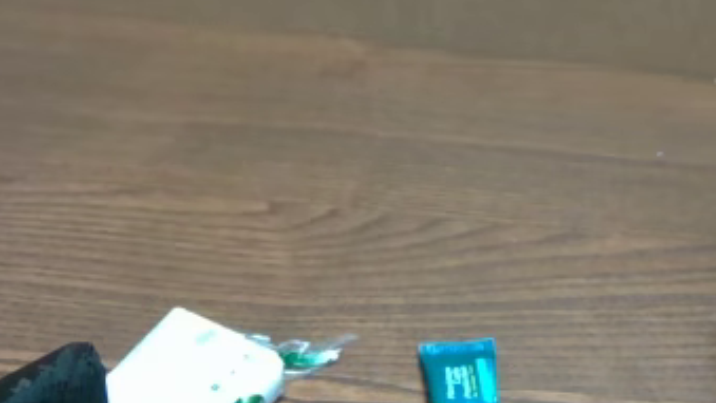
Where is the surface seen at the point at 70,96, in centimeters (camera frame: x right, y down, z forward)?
(-20.0, -7.6, 50.7)

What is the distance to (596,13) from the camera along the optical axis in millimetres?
564

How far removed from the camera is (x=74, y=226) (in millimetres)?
390

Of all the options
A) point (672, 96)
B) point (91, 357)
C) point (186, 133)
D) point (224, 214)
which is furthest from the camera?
point (672, 96)

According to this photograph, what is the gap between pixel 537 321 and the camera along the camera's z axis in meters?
0.338

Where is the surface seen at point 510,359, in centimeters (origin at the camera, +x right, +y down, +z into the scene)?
(7.1, 7.3, 32.0)

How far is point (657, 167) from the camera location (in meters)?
0.457

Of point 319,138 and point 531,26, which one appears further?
point 531,26

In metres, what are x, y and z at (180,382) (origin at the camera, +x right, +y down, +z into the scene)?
(-0.064, 0.067, 0.272)

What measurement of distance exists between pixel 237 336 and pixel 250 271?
0.076 m

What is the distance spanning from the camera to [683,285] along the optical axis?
0.361 meters

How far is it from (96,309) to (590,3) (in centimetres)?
44.5

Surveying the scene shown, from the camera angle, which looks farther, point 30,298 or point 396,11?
point 396,11

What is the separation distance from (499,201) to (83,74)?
12.83 inches

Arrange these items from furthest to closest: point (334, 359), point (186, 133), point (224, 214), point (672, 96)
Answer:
point (672, 96) → point (186, 133) → point (224, 214) → point (334, 359)

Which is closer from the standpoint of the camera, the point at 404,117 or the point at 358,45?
the point at 404,117

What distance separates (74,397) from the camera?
95 millimetres

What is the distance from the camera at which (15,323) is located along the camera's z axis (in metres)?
0.333

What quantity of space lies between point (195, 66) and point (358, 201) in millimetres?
219

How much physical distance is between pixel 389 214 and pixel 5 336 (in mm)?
196

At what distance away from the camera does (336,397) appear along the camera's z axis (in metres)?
0.302

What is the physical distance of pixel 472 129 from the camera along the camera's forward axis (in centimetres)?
49.1

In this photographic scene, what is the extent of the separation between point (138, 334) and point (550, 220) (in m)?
0.231
